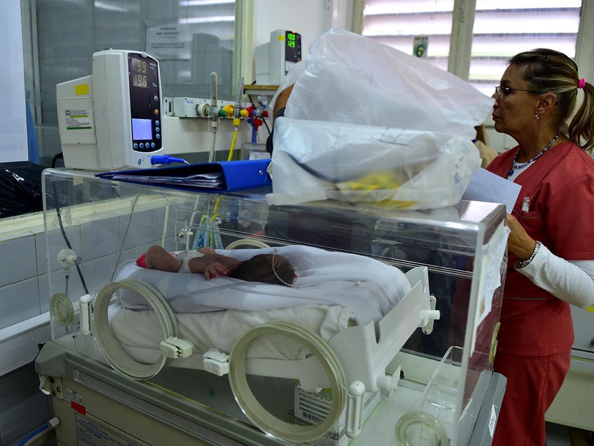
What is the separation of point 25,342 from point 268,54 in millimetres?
1850

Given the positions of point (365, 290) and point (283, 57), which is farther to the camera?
point (283, 57)

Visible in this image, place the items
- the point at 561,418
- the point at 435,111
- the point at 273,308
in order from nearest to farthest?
the point at 435,111, the point at 273,308, the point at 561,418

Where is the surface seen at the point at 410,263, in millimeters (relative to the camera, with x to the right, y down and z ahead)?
(248, 89, 1004)

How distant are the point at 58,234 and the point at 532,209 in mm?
1318

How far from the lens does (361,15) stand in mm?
3670

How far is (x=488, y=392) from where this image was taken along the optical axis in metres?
1.04

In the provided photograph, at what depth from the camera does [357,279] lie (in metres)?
0.96

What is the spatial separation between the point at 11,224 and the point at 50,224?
0.38 m

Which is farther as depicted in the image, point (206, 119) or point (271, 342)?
point (206, 119)

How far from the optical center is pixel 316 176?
0.75 meters

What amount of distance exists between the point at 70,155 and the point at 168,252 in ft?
1.79

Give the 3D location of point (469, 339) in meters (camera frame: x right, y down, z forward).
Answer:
(0.27, 0.18, 0.71)

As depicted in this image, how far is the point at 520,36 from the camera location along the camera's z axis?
3.22 meters

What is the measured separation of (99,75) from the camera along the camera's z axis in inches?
53.9

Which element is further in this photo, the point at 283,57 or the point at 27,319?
the point at 283,57

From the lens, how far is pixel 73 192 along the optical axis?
1.21 meters

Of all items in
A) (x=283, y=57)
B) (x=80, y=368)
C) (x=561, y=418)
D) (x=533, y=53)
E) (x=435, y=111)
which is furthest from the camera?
(x=283, y=57)

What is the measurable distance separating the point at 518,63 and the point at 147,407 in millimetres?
1385

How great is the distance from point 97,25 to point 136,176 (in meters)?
1.50

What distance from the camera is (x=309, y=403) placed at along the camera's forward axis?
2.83 feet

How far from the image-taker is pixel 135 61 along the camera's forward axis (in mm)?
1406

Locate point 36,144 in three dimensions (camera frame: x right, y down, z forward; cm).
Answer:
(-95, -28, 166)
